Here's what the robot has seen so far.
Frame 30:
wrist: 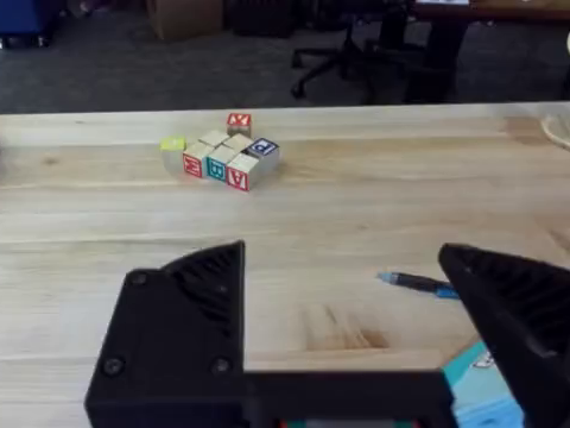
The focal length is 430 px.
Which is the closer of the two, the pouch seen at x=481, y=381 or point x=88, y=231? pouch seen at x=481, y=381
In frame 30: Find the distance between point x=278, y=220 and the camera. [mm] 492
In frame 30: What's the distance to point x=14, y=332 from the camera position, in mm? 372
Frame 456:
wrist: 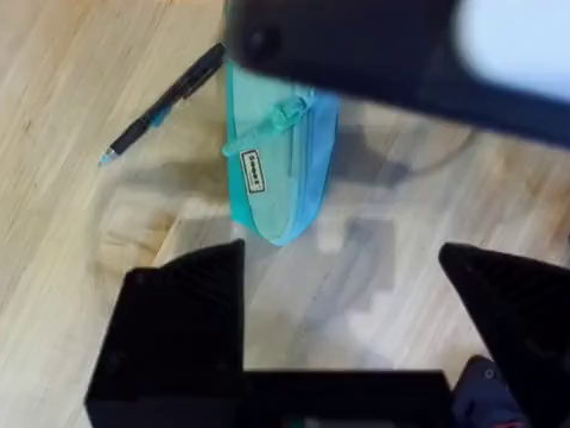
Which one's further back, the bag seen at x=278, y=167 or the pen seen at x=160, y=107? pen
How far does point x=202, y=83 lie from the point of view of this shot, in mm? 365
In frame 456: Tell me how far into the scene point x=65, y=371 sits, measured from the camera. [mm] 353
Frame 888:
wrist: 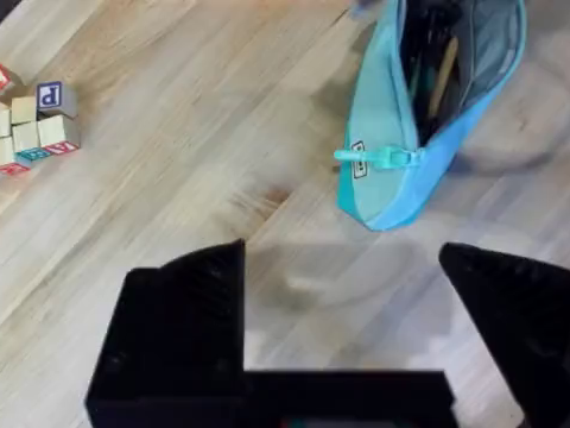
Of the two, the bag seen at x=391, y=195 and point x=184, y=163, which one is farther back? point x=184, y=163
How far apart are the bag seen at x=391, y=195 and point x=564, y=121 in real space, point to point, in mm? 201
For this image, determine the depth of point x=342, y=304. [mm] 423
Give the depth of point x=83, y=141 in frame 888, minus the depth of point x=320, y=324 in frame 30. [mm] 71
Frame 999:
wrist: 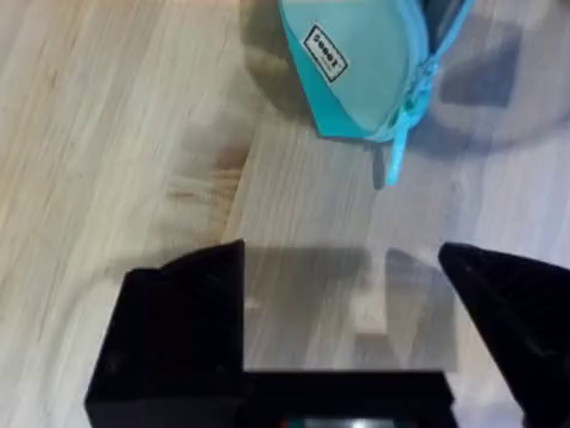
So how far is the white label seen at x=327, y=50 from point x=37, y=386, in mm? 274
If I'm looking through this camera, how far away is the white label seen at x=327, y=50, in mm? 265
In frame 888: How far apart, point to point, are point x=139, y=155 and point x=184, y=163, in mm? 53
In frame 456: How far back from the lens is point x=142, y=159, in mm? 361
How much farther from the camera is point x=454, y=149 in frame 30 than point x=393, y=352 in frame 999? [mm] 324
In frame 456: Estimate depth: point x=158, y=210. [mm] 363
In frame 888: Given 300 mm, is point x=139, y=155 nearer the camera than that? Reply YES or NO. NO
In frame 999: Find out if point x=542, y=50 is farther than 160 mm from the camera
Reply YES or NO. YES
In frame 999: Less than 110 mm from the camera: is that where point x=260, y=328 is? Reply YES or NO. NO
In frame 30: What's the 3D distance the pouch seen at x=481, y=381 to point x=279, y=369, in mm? 151
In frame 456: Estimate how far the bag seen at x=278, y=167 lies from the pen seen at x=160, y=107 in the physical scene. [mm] 127
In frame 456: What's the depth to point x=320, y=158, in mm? 319
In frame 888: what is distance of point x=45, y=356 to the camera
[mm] 436
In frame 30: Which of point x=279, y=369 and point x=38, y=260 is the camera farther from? point x=38, y=260
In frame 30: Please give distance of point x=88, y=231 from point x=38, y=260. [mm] 59
